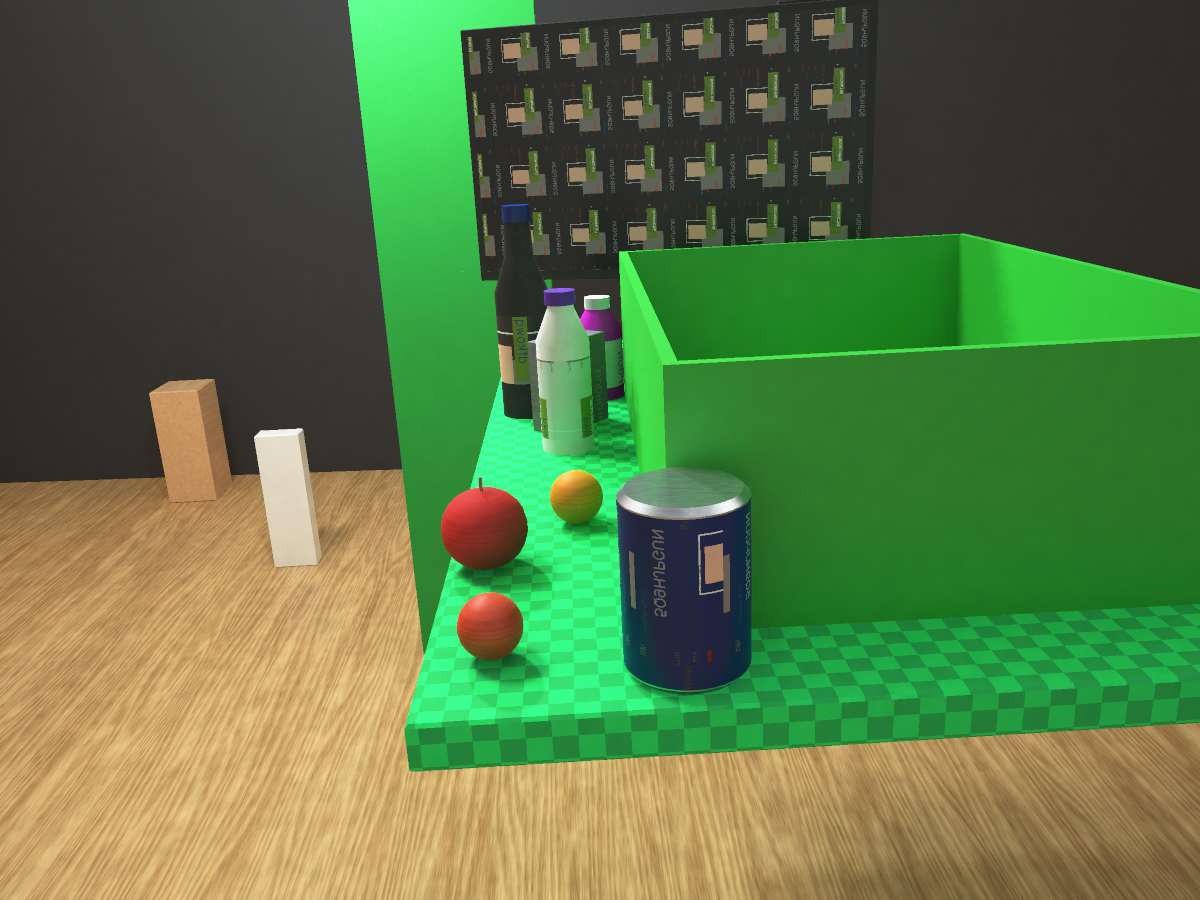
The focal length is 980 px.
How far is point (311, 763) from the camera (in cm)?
195.7
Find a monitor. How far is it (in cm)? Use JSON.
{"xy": [673, 131], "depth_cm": 120.6}
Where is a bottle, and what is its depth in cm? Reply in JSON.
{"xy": [518, 310], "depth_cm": 106.2}
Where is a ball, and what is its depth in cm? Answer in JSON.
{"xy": [576, 496], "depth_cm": 76.8}
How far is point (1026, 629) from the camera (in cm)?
59.2
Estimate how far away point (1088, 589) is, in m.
0.607
